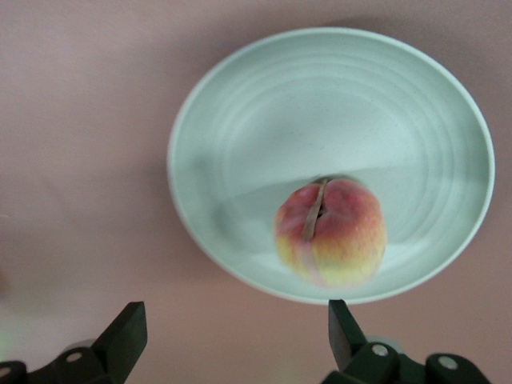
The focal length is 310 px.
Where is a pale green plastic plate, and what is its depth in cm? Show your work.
Pixel: (239, 137)
Edges: (167, 165), (494, 165)
Size in the image = 494 - 167 = 327 px
True size: about 22.3 cm
Distance from the camera = focal length * true size / size in the image = 310 * 22.3 / 327 = 21.1 cm
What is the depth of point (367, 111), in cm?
20.1
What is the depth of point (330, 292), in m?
0.280
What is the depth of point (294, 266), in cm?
20.8
